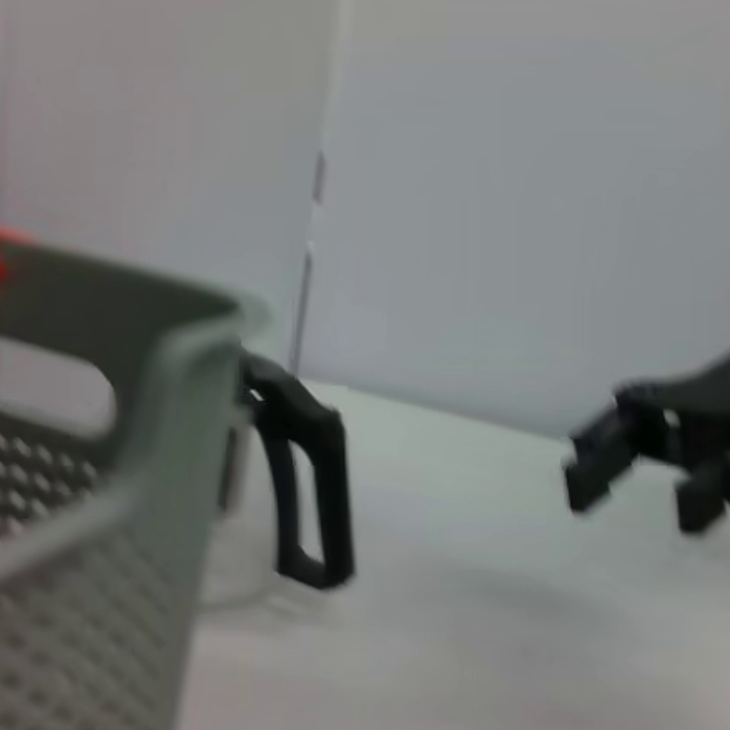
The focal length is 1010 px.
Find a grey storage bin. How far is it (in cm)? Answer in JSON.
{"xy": [64, 539], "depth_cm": 21.8}
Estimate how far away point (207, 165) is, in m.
0.715
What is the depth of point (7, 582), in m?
0.216
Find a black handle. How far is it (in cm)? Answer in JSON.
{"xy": [290, 418], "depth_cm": 48.4}
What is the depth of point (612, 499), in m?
0.748
